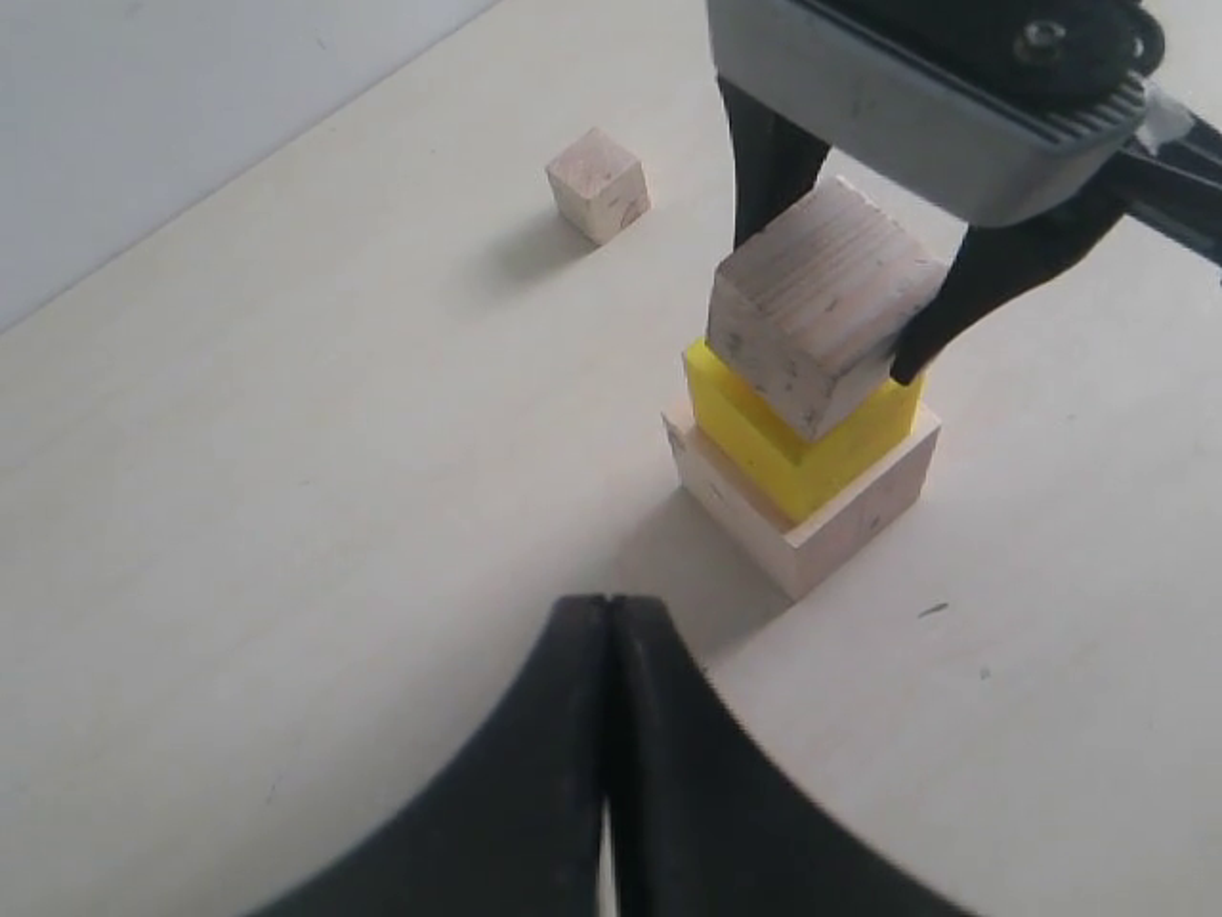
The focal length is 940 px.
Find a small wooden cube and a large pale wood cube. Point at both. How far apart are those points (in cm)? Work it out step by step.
Small wooden cube: pixel (596, 180), depth ~ 51.2 cm
Large pale wood cube: pixel (812, 304), depth ~ 27.4 cm
Gap across the image ~ 11.6 cm
Depth gap = 51.2 - 27.4 = 23.8 cm
Straight-line distance = sqrt(gap across the image**2 + depth gap**2) = sqrt(11.6**2 + 23.8**2) = 26.5 cm
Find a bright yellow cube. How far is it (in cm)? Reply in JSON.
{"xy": [799, 472], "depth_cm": 31.7}
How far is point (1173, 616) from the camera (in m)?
0.398
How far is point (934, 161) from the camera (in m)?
0.186
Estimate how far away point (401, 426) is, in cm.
51.3
